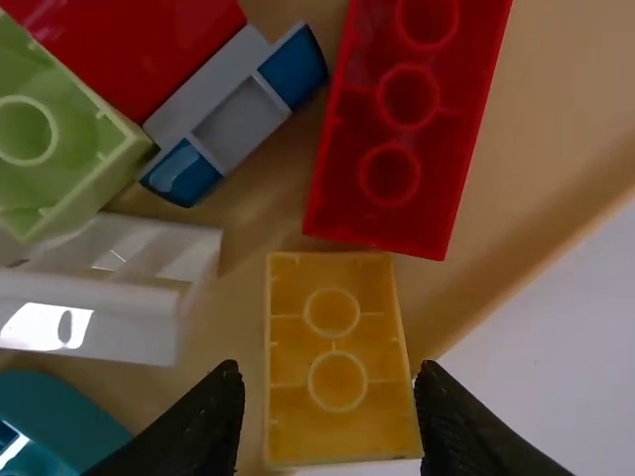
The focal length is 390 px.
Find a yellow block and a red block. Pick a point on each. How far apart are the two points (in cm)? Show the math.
Yellow block: pixel (337, 348), depth: about 8.6 cm
Red block: pixel (407, 119), depth: about 8.2 cm
Offset across the image: about 5.2 cm
Depth offset = 8.6 - 8.2 = 0.4 cm
Total distance = sqrt(offset across the image^2 + depth offset^2) = sqrt(5.2^2 + 0.4^2) = 5.2 cm
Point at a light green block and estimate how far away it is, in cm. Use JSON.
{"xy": [59, 139], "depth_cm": 7.5}
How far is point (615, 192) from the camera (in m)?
0.108
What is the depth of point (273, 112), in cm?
8.7
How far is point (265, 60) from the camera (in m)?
0.083
